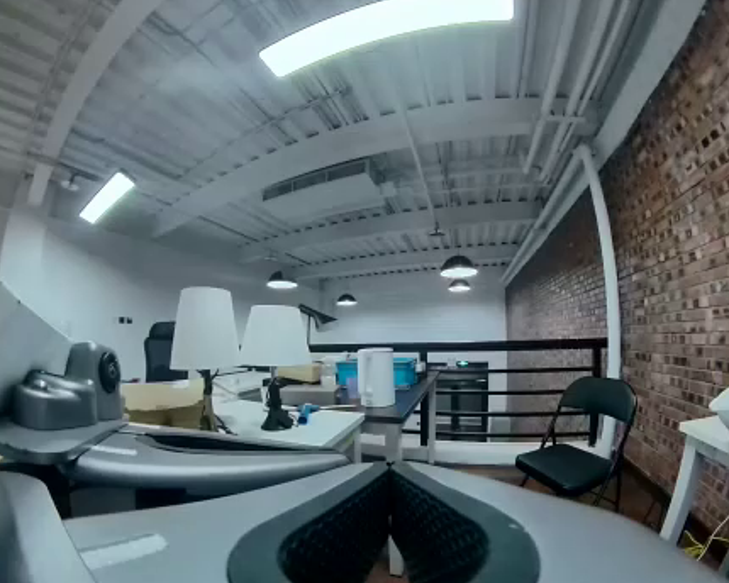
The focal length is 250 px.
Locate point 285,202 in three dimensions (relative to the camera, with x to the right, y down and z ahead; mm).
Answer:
(-995, -1135, 3210)

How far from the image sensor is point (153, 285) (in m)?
3.745

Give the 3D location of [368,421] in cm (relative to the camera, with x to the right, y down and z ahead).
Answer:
(0.9, 44.3, 80.6)

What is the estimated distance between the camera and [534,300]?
12.329 ft

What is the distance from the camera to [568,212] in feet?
7.827

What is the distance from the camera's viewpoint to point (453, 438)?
6.699 feet

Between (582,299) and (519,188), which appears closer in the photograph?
(582,299)

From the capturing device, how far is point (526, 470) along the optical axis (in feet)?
2.840

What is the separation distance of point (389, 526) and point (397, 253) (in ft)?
17.335

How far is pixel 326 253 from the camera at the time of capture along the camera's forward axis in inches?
209.16

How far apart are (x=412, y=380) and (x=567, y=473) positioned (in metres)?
0.885

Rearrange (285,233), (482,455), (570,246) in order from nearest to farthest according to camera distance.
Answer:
(482,455) < (570,246) < (285,233)

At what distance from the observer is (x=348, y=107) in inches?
84.93

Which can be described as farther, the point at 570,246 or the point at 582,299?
the point at 570,246

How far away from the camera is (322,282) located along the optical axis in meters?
5.821

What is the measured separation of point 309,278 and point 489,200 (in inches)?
156.72

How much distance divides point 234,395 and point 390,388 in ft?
2.168

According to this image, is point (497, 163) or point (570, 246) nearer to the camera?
point (570, 246)

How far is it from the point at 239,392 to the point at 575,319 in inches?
121.74

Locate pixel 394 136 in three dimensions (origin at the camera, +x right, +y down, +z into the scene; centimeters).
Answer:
(24.0, -140.5, 219.0)

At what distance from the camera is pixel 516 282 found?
15.252ft

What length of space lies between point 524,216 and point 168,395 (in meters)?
4.325

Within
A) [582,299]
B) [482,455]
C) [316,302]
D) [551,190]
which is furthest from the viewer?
[316,302]
